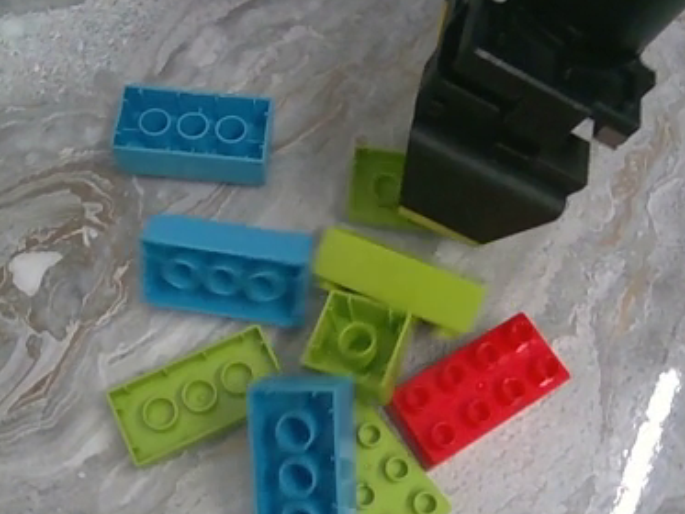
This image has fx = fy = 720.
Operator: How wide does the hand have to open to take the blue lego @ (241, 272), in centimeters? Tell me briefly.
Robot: The blue lego @ (241, 272) measures 3.6 centimetres across.
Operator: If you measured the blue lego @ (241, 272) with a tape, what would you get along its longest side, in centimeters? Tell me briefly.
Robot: Tip to tip, the blue lego @ (241, 272) measures about 6.5 centimetres.
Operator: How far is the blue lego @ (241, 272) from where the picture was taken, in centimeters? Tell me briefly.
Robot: From where the picture was taken, the blue lego @ (241, 272) is about 27.4 centimetres away.
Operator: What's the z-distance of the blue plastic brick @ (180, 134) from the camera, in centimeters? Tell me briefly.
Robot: The estimated depth of the blue plastic brick @ (180, 134) from the camera is 29.7 centimetres.
